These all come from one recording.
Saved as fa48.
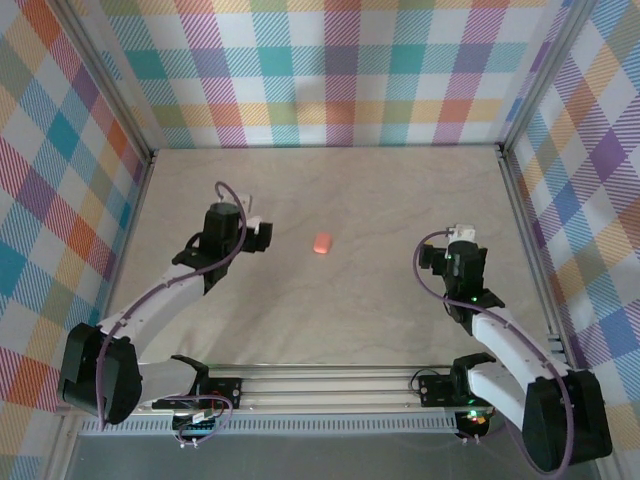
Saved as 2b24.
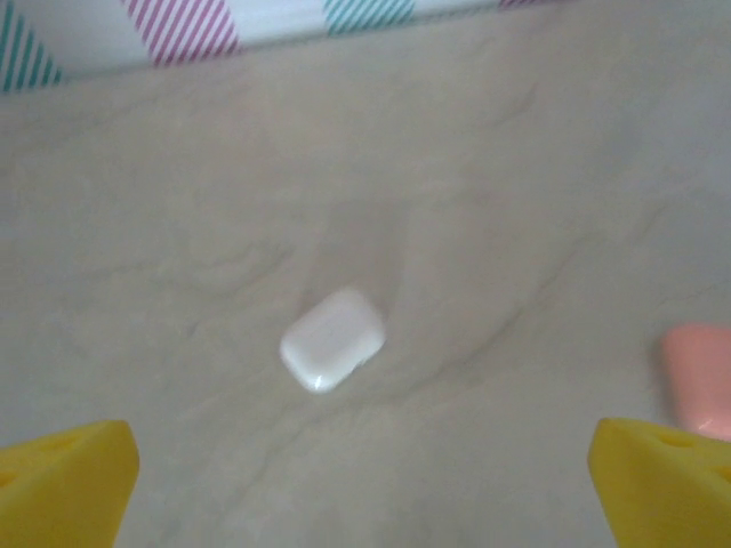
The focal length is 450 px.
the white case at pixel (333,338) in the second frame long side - 6.1 cm
